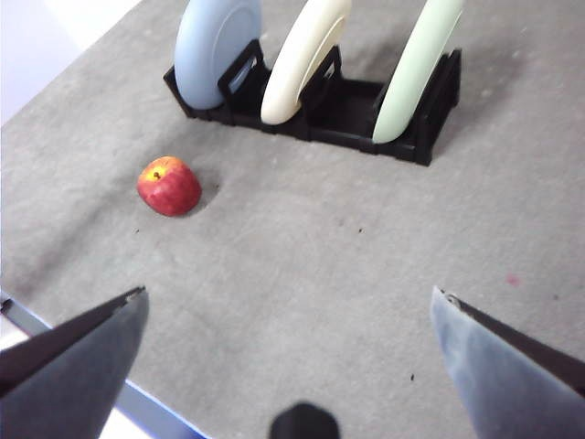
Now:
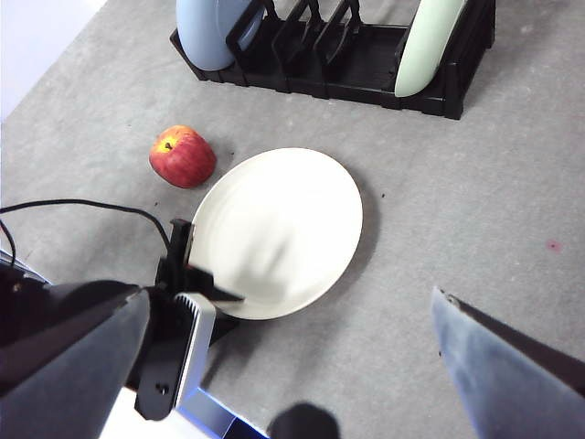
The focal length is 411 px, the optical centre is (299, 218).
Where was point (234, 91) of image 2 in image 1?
[221, 129]
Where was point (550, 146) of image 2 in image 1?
[508, 193]
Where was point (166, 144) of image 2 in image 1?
[155, 174]
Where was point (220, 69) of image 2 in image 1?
[210, 109]
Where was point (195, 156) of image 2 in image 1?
[182, 186]
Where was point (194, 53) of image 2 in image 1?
[187, 91]
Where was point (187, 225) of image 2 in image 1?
moved
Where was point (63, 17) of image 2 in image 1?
[54, 50]
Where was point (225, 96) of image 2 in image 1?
[212, 133]
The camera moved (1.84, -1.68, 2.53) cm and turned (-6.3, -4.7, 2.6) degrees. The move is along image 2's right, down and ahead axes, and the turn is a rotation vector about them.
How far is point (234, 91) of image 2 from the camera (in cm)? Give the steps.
Same point in image 1: (221, 129)
Lens distortion: small
Corrected for the turn = (221, 129) rotated by (6.3, 4.7, -2.6) degrees = (249, 85)
Disparity in x = 249 - 234 = 15 px
Pixels from centre = 249 - 299 = -50 px
Depth = (focal length * move right - pixels from centre * move ahead) / disparity = (411 * 1.84 - (-50) * 2.53) / 15 = (756.24 - (-126.5)) / 15 = 882.74 / 15 = 58.8 cm
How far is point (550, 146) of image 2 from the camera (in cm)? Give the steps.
Same point in image 1: (508, 193)
Lens distortion: small
Corrected for the turn = (508, 193) rotated by (6.3, 4.7, -2.6) degrees = (553, 134)
Disparity in y = 134 - 146 = -12 px
Pixels from centre = 134 - 218 = -84 px
Depth = (focal length * move down - pixels from centre * move ahead) / disparity = (411 * (-1.68) - (-84) * 2.53) / (-12) = (-690.48 - (-212.52)) / (-12) = -477.96 / (-12) = 39.8 cm
